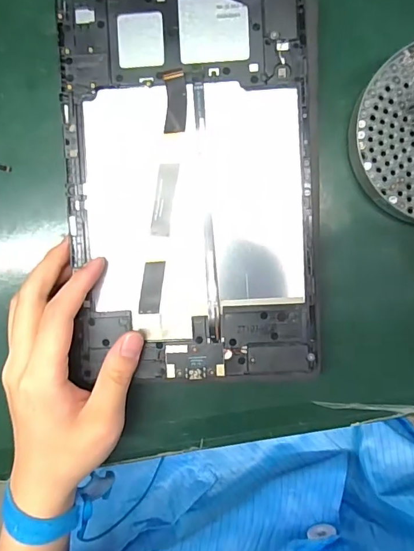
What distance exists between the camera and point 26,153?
0.30 m

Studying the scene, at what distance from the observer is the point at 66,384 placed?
256 millimetres

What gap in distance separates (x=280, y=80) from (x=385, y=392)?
21.6 centimetres

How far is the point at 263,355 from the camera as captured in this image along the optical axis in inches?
10.95

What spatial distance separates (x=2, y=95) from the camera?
299 millimetres

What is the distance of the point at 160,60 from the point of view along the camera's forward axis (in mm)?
268

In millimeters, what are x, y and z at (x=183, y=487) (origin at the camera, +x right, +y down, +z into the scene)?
(-22, 200, 421)

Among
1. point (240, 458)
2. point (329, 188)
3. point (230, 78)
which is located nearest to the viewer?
point (230, 78)

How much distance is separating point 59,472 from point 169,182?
0.19 metres

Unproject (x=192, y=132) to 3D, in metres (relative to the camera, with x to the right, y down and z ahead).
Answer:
(-0.009, -0.089, 0.271)

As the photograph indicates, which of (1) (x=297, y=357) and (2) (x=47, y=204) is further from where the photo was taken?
(2) (x=47, y=204)

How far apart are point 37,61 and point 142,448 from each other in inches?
10.90

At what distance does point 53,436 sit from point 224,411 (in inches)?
4.52

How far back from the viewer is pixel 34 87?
0.30 meters

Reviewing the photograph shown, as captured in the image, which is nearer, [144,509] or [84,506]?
[84,506]

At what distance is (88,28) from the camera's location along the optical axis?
0.874 ft

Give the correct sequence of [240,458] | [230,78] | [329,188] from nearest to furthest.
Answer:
[230,78]
[329,188]
[240,458]

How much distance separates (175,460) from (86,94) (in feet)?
1.10

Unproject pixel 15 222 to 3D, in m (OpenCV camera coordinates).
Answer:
(-0.136, -0.037, 0.309)

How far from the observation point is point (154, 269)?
0.28 m

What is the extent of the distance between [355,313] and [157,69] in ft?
0.67

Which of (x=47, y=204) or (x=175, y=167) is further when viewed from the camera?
(x=47, y=204)

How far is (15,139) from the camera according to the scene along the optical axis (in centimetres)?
29.9
